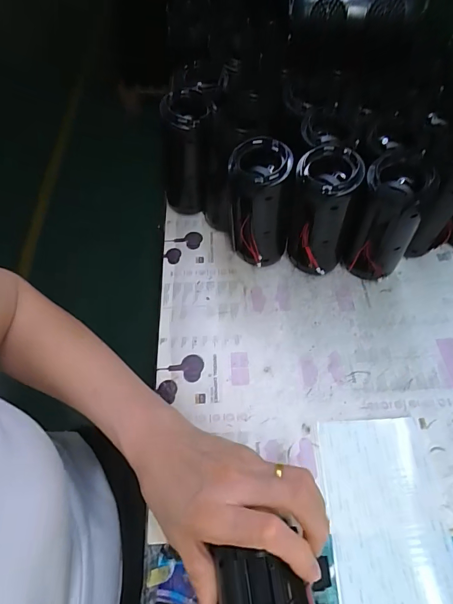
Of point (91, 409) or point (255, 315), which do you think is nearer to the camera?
point (91, 409)

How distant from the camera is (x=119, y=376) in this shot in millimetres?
356

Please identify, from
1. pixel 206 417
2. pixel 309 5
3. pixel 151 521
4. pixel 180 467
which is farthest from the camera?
pixel 309 5

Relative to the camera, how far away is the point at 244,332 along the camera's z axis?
16.94 inches

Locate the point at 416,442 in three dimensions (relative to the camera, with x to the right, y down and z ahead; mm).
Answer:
(175, 130, 356)

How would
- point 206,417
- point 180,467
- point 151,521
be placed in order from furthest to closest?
point 206,417
point 151,521
point 180,467

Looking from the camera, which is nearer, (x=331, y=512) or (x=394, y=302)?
(x=331, y=512)

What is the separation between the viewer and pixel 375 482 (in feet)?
1.113

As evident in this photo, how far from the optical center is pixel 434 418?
373 millimetres

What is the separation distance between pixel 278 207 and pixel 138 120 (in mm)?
822

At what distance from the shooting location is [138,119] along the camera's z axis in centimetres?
103.8

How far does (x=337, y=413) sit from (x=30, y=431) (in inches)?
10.52

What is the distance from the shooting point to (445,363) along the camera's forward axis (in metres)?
0.403

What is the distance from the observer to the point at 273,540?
24.3 cm

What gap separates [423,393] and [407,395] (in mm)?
16

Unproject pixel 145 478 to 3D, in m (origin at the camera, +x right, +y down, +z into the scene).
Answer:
(-0.063, 0.138, 0.302)

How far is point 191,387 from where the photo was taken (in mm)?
393

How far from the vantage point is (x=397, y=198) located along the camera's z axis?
365mm

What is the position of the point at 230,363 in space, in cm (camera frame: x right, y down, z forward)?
(0.4, 6.5, 40.9)

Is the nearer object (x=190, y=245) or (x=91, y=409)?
(x=91, y=409)

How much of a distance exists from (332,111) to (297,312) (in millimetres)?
222

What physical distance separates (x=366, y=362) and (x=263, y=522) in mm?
217

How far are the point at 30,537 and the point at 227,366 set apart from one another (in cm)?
22.5
